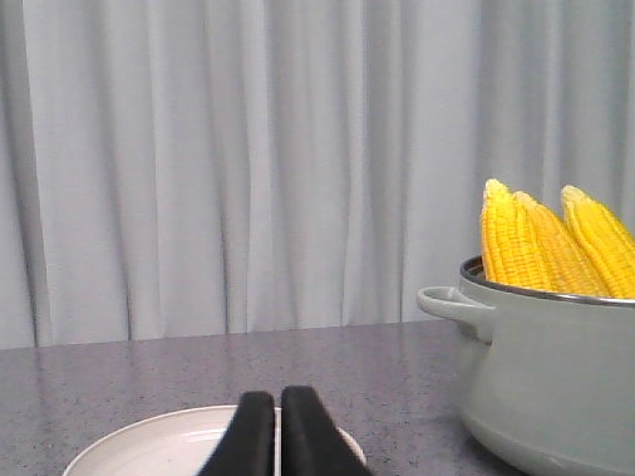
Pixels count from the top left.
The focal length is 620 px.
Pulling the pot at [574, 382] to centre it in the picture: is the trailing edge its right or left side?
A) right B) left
A)
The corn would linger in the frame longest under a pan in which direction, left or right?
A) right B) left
A)
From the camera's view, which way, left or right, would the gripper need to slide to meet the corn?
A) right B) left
A)
